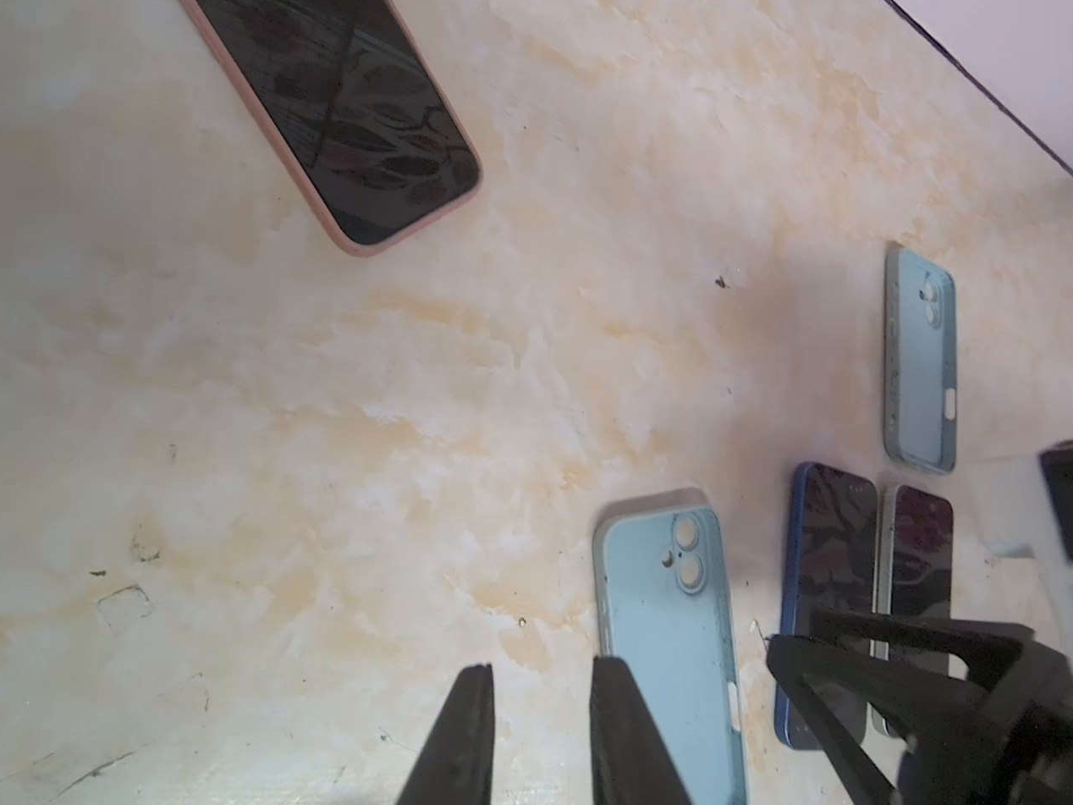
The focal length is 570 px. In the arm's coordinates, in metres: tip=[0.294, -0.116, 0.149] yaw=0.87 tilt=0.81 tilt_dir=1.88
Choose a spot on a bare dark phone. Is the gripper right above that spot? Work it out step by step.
Bare dark phone: at (916, 518)
Where the gripper would land: (357, 584)
Offset right in the picture ~ 0.365 m
Offset up in the picture ~ 0.015 m
Picture right, in the arm's axes = (cos(yaw), sin(yaw)) = (cos(0.87), sin(0.87)) = (0.645, 0.764)
Picture up, in the arm's axes = (-sin(yaw), cos(yaw)) = (-0.764, 0.645)
Move = offset right * picture right + offset up * picture up = 0.365 * (0.645, 0.764) + 0.015 * (-0.764, 0.645) = (0.224, 0.289) m
Target = tip + move = (0.294, -0.116) + (0.224, 0.289) = (0.518, 0.173) m
Distance to move = sqrt(0.224**2 + 0.289**2) = 0.366 m
Lined up (within 0.02 m)? 0.366 >= 0.02, so no
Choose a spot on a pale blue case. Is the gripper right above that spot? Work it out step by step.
Pale blue case: at (922, 335)
Where the gripper would land: (357, 584)
Offset right in the picture ~ 0.404 m
Offset up in the picture ~ 0.139 m
Picture right, in the arm's axes = (cos(yaw), sin(yaw)) = (cos(0.87), sin(0.87)) = (0.645, 0.764)
Picture up, in the arm's axes = (-sin(yaw), cos(yaw)) = (-0.764, 0.645)
Move = offset right * picture right + offset up * picture up = 0.404 * (0.645, 0.764) + 0.139 * (-0.764, 0.645) = (0.154, 0.398) m
Target = tip + move = (0.294, -0.116) + (0.154, 0.398) = (0.448, 0.282) m
Distance to move = sqrt(0.154**2 + 0.398**2) = 0.427 m
Lined up (within 0.02 m)? 0.427 >= 0.02, so no
